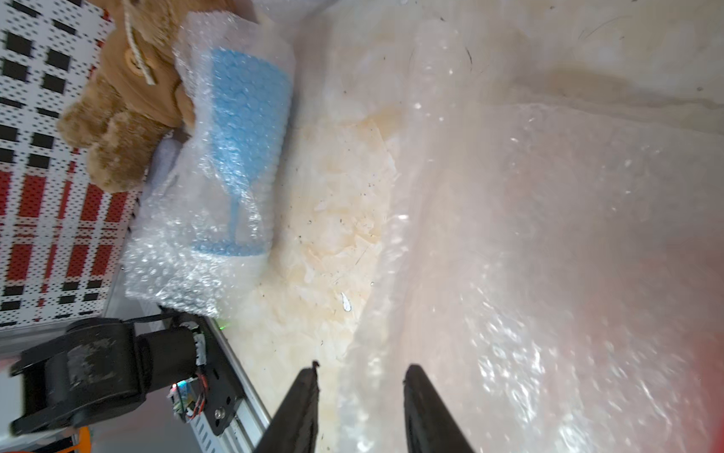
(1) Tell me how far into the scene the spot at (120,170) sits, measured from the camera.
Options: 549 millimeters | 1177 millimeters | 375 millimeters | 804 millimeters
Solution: 375 millimeters
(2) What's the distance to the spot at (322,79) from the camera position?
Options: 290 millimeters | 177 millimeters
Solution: 290 millimeters
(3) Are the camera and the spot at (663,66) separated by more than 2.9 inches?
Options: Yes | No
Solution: Yes
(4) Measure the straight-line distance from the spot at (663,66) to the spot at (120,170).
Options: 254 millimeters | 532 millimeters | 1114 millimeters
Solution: 532 millimeters
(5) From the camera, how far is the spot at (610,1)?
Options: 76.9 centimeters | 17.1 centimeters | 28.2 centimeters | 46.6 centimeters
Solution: 17.1 centimeters
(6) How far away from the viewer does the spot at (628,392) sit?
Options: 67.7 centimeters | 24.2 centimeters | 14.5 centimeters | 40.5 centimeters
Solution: 14.5 centimeters
